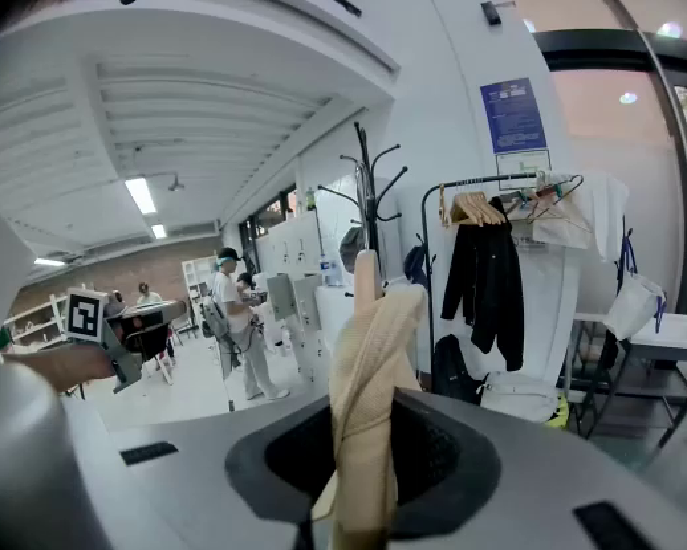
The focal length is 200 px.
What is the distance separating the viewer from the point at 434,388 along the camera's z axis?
1083 millimetres

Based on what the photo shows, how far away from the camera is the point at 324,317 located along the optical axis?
1.421 metres

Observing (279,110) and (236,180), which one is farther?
(236,180)

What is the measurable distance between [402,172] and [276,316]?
159.4 centimetres

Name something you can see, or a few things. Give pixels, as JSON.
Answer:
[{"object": "cloth", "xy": [368, 343]}]

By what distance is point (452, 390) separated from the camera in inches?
38.77

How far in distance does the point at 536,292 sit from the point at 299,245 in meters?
1.700

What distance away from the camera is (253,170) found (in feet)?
9.037

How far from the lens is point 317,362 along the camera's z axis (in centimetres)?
186.4

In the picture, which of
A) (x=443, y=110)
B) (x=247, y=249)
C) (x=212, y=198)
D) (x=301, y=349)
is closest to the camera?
(x=443, y=110)

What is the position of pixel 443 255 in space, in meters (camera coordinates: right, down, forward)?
(0.646, -0.136, 1.196)

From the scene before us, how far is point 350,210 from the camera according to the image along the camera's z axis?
1144 millimetres

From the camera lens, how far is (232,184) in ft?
10.188

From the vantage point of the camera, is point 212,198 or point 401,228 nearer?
point 401,228

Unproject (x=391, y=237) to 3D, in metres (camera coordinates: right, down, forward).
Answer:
(0.314, -0.247, 1.278)

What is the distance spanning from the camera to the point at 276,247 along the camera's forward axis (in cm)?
196.6

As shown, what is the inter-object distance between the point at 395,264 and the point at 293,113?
171.0 cm

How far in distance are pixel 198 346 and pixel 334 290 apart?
4.467 m
